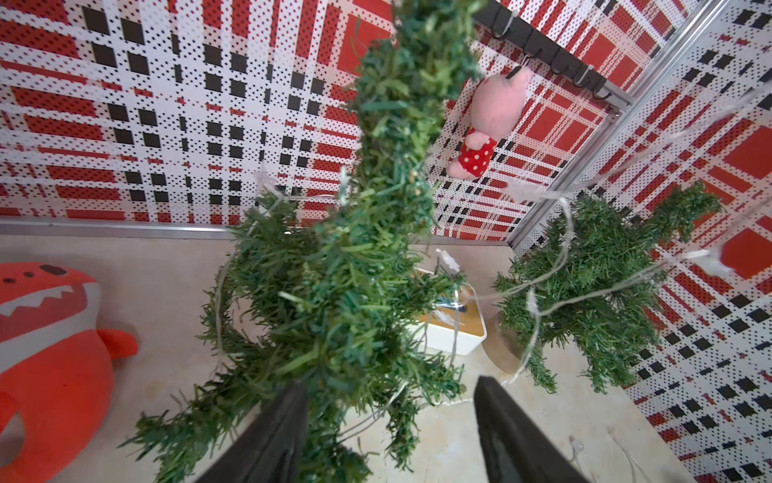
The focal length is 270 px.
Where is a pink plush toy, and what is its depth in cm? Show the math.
Location: (499, 94)
Edges: (471, 115), (512, 130)
Size in the image = √((512 − 471)² + (130 − 115)²) = 44 px
True size ≈ 7.9 cm
Distance from the camera = focal length × true size / size in the image = 270 × 7.9 / 44 = 48.5 cm
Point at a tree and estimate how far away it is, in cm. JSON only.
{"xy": [609, 326], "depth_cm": 39.2}
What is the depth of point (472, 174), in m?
0.54
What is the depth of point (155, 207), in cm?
48.0
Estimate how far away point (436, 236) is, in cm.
79.7
